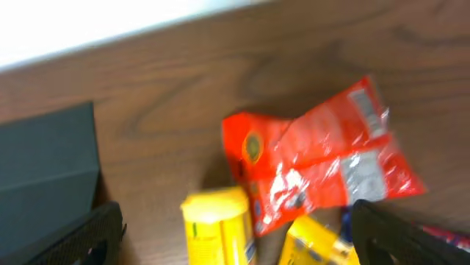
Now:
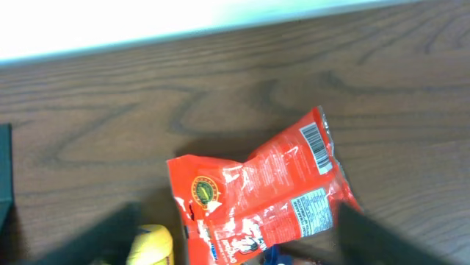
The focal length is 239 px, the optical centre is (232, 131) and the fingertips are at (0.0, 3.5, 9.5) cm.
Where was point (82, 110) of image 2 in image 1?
[154, 84]
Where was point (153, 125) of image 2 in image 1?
[223, 92]
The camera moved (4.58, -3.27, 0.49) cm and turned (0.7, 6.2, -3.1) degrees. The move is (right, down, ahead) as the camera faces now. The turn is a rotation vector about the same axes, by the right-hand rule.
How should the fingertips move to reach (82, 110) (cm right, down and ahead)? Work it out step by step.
Match in image 1: (154, 84)
Lens distortion: small
Corrected for the turn = (154, 84) rotated by (-0.7, -6.2, 3.1) degrees = (127, 80)
Disparity in x = 127 − 82 = 45 px
Pixels from centre = 127 − 232 = -105 px
Depth = (focal length × move right − pixels from centre × move ahead) ÷ disparity = (239 × 4.58 − (-105) × 0.49) ÷ 45 = (1094.62 − (-51.45)) ÷ 45 = 1146.07 ÷ 45 = 25.5 cm
Right of the camera ≈ -16.2 cm
Down from the camera ≈ -2.3 cm
Offset = (right, down, depth) − fingertips = (-16.2, -2.3, 25.5) − (0.0, 3.5, 9.5) = (-16.2, -5.8, 16.0) cm
Would closing now pinch that exact spot? no
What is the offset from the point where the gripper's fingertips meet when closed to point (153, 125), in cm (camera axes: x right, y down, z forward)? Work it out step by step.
Match in image 1: (223, 92)
Lens distortion: small
Corrected for the turn = (223, 92) rotated by (-0.7, -6.2, 3.1) degrees = (199, 94)
Disparity in x = 199 − 153 = 46 px
Pixels from centre = 199 − 232 = -33 px
Depth = (focal length × move right − pixels from centre × move ahead) ÷ disparity = (239 × 4.58 − (-33) × 0.49) ÷ 46 = (1094.62 − (-16.17)) ÷ 46 = 1110.79 ÷ 46 = 24.1 cm
Right of the camera = (x − centre x) × depth ÷ focal length = (153 − 232) × 24.1 ÷ 239 = -8.0 cm
Down from the camera = (y − centre y) × depth ÷ focal length = (125 − 131) × 24.1 ÷ 239 = -0.6 cm
Offset = (right, down, depth) − fingertips = (-8.0, -0.6, 24.1) − (0.0, 3.5, 9.5) = (-8.0, -4.1, 14.6) cm
Would closing now pinch that exact spot? no
